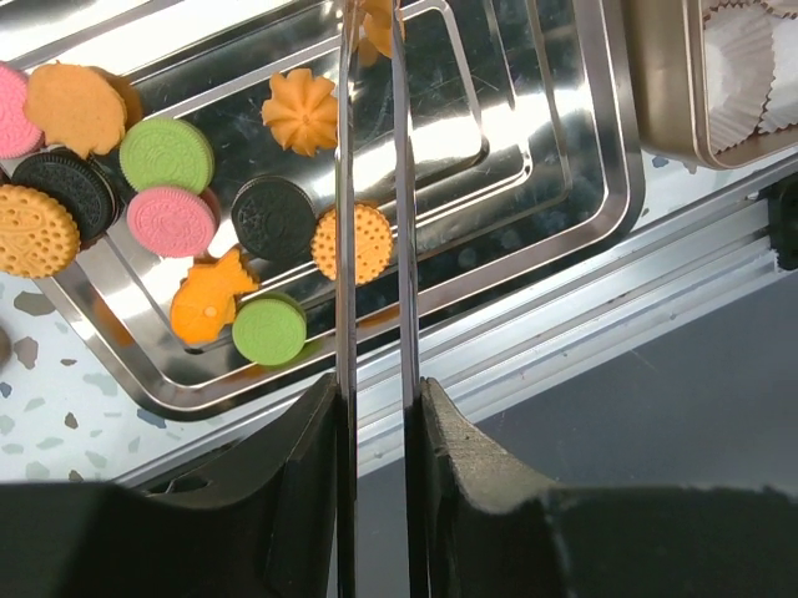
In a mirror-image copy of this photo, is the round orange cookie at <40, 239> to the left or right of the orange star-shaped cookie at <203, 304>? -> right
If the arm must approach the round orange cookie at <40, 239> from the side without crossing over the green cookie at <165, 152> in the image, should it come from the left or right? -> left
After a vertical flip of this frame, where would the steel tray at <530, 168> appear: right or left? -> right
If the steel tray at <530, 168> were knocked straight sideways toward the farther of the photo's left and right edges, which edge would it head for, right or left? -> left
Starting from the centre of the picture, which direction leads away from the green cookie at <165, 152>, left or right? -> right
